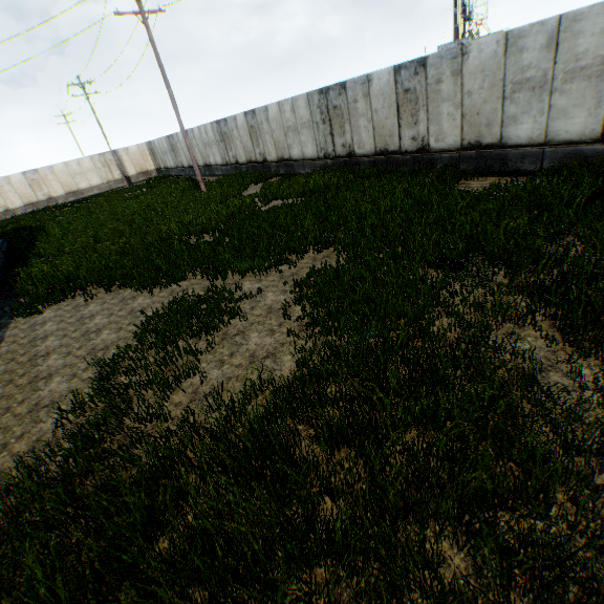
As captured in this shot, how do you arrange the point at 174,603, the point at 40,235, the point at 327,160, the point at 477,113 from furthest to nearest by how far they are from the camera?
the point at 40,235 → the point at 327,160 → the point at 477,113 → the point at 174,603

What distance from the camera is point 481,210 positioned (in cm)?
765

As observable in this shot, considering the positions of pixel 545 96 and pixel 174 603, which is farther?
pixel 545 96

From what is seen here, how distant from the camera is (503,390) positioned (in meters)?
3.64

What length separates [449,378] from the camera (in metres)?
3.67

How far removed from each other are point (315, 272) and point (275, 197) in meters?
8.25

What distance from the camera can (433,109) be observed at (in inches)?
442

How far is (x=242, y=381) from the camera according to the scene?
488 centimetres

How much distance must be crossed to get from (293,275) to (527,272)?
425cm

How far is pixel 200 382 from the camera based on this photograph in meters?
4.88

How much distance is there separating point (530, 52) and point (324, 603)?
39.9ft

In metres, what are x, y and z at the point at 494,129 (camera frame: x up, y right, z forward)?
(5.26, 5.85, 10.14)

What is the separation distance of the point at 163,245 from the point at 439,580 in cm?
1078

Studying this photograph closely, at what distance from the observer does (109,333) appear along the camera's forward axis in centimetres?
706

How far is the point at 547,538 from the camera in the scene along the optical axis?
2.40 metres

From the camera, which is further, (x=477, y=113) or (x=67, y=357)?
(x=477, y=113)

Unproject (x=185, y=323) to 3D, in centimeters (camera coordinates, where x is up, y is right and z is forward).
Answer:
(-39, -221, 631)

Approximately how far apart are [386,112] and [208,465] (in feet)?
43.9

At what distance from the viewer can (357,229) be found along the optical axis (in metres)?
8.74

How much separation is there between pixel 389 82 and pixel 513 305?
1058cm

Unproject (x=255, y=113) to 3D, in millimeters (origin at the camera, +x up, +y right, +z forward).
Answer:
(10793, -2673, 18913)

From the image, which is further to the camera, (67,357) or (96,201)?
(96,201)

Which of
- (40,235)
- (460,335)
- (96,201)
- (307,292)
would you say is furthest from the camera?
(96,201)
